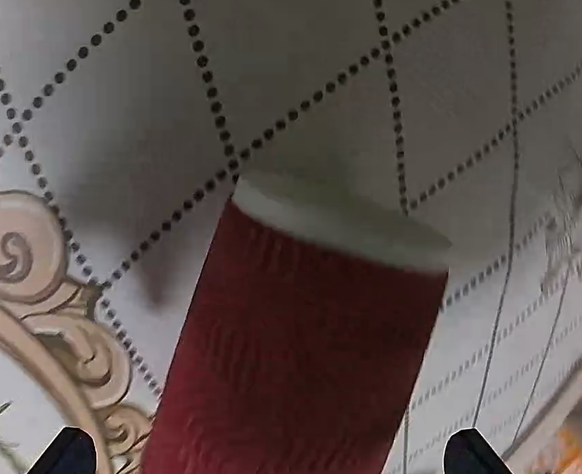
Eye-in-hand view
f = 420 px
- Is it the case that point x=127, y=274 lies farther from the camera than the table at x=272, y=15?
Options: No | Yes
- Yes
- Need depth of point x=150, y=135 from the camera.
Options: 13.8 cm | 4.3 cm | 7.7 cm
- 13.8 cm
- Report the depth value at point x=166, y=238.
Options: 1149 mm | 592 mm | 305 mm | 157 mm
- 157 mm
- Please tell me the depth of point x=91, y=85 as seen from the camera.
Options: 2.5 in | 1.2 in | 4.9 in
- 4.9 in
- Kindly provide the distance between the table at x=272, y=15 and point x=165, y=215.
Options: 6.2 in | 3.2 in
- 3.2 in
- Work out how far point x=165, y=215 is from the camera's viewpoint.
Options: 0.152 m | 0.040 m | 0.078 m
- 0.152 m
